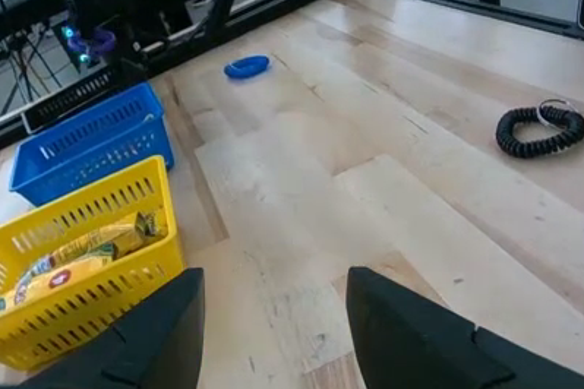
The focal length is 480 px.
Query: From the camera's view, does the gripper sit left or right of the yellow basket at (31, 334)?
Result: right
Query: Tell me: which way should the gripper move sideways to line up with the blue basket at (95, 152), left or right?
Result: left
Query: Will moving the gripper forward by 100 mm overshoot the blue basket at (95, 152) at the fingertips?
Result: no
